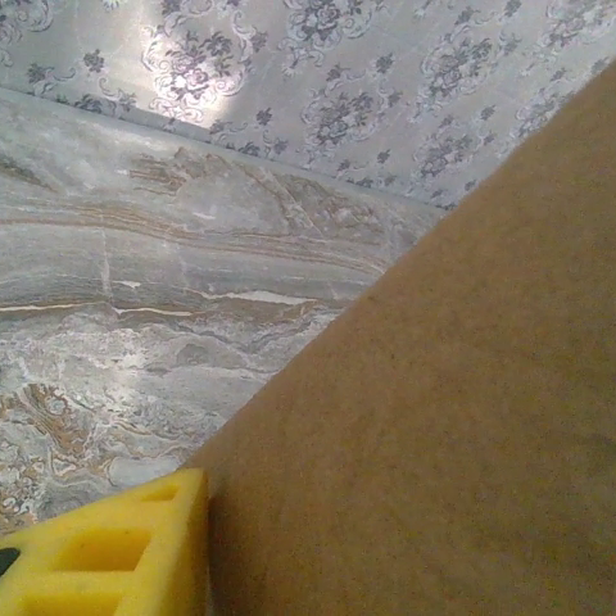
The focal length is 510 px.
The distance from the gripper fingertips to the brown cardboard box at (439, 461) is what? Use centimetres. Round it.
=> 5 cm
